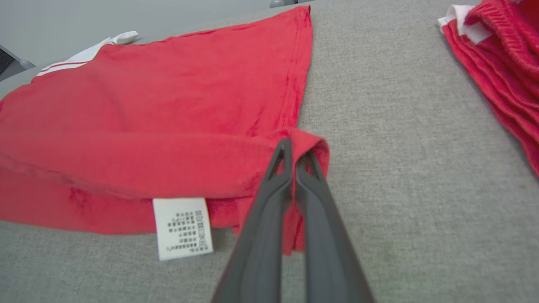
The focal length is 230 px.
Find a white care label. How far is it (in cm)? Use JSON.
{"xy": [182, 227], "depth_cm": 11.2}
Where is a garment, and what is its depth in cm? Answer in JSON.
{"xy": [140, 108], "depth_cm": 19.8}
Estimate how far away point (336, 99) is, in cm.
16.6
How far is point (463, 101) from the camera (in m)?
0.145
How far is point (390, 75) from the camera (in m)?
0.169
